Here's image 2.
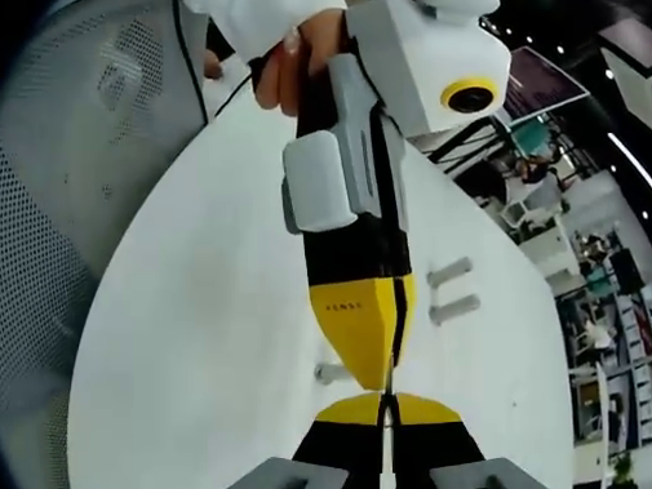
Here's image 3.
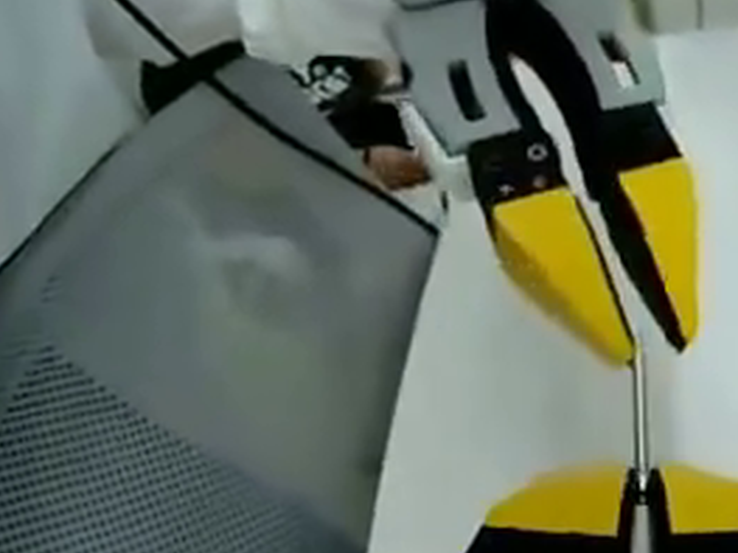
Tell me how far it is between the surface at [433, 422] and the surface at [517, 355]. 5.3 centimetres
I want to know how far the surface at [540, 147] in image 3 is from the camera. 14.6 centimetres
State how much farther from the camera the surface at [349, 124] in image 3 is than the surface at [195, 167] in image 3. 64.0 centimetres
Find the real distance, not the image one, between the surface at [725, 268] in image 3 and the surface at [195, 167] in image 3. 27.8 centimetres
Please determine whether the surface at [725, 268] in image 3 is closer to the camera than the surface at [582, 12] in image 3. no
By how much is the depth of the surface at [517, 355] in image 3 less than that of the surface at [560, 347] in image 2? 35.8 centimetres
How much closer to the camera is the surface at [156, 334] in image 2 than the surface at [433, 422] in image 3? 11.3 centimetres
